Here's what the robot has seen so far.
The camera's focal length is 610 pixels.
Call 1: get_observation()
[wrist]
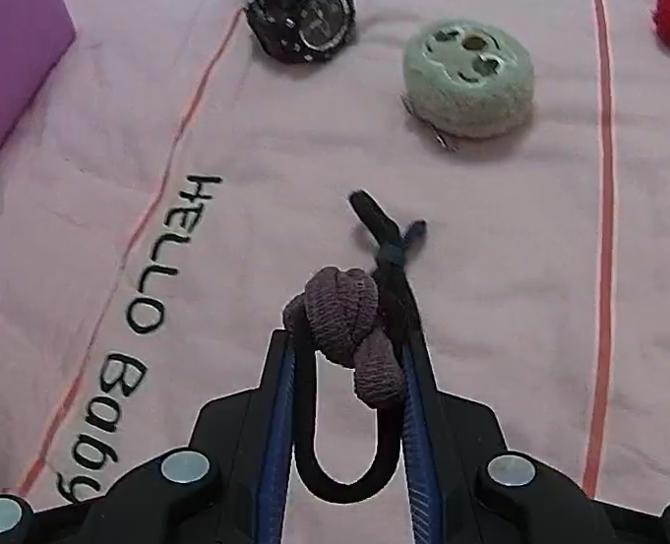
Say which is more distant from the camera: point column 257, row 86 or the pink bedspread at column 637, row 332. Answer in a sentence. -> I'd go with point column 257, row 86.
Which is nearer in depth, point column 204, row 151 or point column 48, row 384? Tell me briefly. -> Looks like point column 48, row 384.
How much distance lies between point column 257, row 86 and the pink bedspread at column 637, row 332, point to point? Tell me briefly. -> Roughly 0.263 m in a straight line.
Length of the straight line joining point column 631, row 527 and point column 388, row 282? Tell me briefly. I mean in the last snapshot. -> About 0.201 m apart.
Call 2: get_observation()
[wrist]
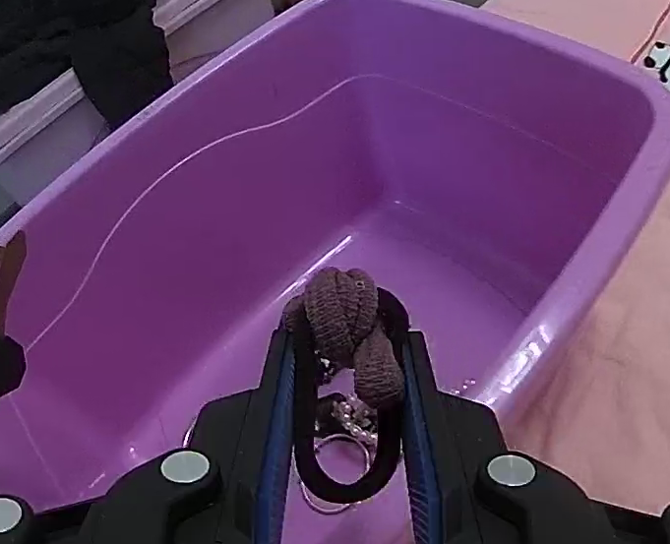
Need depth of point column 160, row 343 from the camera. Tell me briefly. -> 0.409 m from the camera.
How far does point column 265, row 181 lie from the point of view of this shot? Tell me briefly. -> Close to 0.409 m.
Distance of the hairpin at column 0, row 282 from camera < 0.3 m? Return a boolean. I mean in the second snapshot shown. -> true
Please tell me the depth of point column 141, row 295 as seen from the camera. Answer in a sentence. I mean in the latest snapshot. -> It's about 0.380 m away.
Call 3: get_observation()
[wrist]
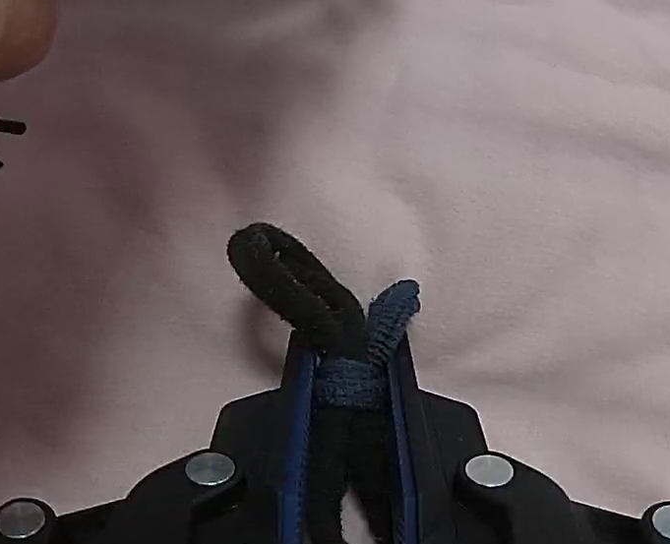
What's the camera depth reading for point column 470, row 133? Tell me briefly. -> Approximately 0.143 m.
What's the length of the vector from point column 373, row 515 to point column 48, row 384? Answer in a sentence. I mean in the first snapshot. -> It comes to 0.179 m.
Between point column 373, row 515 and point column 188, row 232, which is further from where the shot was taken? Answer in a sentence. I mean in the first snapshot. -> My answer is point column 188, row 232.
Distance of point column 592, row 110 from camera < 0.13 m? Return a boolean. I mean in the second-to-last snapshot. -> false
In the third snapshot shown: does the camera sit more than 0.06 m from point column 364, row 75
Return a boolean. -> true
